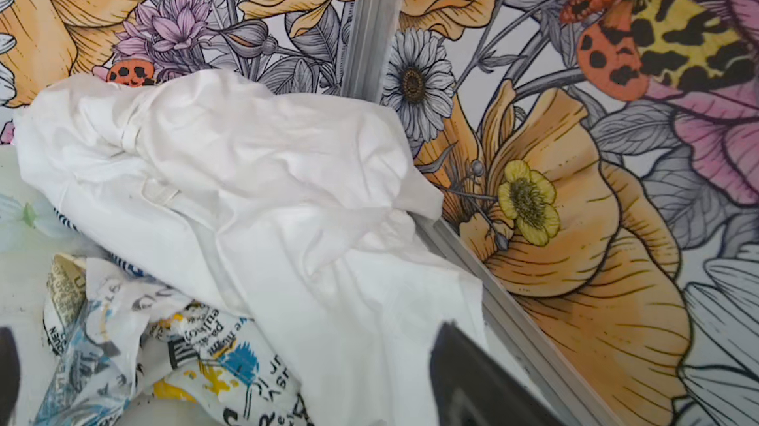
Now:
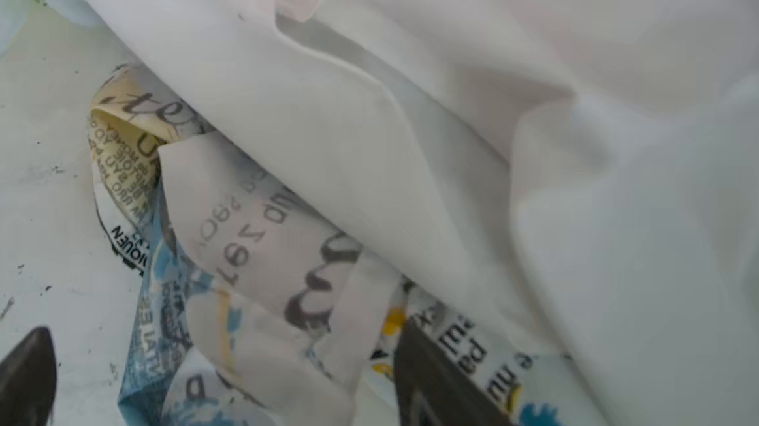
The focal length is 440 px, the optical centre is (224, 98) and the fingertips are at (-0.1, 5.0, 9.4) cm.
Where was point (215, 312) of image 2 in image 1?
[100, 313]
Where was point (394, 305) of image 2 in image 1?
[182, 310]
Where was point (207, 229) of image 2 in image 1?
[102, 281]
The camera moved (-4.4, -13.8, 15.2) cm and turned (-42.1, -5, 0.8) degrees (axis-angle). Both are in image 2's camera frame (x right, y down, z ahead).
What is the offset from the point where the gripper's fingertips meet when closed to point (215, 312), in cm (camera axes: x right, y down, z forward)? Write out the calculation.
Same point in image 1: (100, 313)
Lens distortion: small
Corrected for the turn = (100, 313) rotated by (42.1, 5, -0.8) degrees = (149, -28)
Parallax in y = -28 - 312 = -340 px
Pixels from centre = -28 - 98 = -126 px
Depth = (focal length × move down - pixels from centre × move ahead) / parallax = (440 × (-13.8) - (-126) × 15.2) / (-340) = (-6072 - (-1915.2)) / (-340) = -4156.8 / (-340) = 12.2 cm
Right of the camera ≈ -0.2 cm
Down from the camera ≈ 5.5 cm
Offset = (right, down, depth) - fingertips = (-0.2, 5.5, 12.2) - (-0.1, 5.0, 9.4) = (-0.1, 0.5, 2.8) cm
Between the fingers? no
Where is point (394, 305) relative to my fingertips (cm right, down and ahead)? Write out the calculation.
Same point in image 1: (182, 310)
Lens distortion: small
Corrected for the turn = (182, 310) rotated by (42.1, 5, -0.8) degrees = (224, -31)
Parallax in y = -31 - 305 = -336 px
Pixels from centre = -31 - 98 = -129 px
Depth = (focal length × move down - pixels from centre × move ahead) / parallax = (440 × (-13.8) - (-129) × 15.2) / (-336) = (-6072 - (-1960.8)) / (-336) = -4111.2 / (-336) = 12.2 cm
Right of the camera ≈ 4.7 cm
Down from the camera ≈ 5.4 cm
Offset = (right, down, depth) - fingertips = (4.7, 5.4, 12.2) - (-0.1, 5.0, 9.4) = (4.8, 0.4, 2.8) cm
Between the fingers? no
